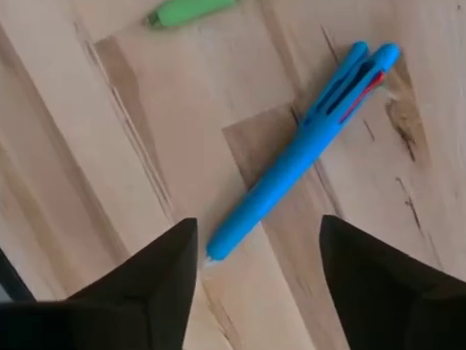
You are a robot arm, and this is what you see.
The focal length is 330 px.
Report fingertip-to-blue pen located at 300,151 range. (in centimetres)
The blue pen located at 300,151 is 5.7 cm away.
